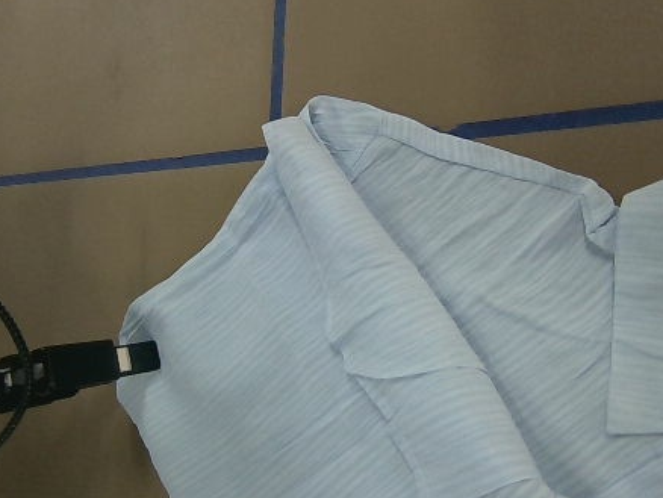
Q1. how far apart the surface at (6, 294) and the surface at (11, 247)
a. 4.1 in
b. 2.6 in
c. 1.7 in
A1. c.

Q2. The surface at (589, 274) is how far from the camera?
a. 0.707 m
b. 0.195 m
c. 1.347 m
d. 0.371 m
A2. d.

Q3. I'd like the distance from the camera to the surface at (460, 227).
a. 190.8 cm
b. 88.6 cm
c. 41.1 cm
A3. c.

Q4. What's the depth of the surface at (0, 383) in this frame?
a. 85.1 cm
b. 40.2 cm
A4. b.

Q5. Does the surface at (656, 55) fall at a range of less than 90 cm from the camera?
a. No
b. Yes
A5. b.

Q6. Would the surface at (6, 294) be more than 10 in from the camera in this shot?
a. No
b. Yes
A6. b.

